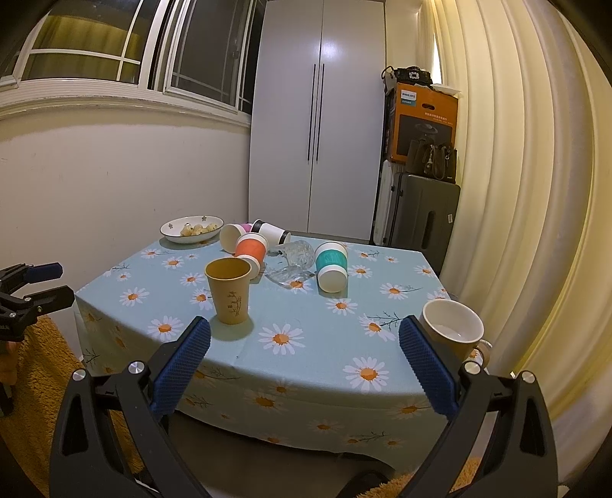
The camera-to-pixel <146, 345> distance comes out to twelve inches.
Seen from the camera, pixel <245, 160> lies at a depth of sixty-nine inches.
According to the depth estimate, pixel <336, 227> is seventy-three inches from the camera.
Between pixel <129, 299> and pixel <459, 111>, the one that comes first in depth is pixel <129, 299>.
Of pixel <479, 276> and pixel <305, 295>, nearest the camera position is pixel <305, 295>.
